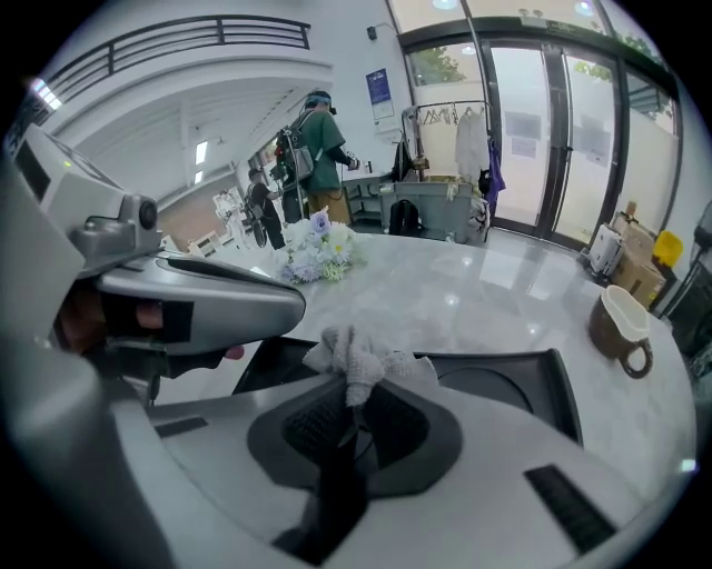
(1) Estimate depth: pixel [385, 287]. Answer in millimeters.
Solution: 290 mm
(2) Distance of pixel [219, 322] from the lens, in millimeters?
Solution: 62 mm
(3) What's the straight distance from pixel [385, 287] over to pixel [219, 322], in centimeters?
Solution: 25.3 cm
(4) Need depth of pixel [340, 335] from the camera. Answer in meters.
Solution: 0.107 m
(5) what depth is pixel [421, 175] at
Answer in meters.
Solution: 1.925 m
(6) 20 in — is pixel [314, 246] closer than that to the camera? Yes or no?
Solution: yes
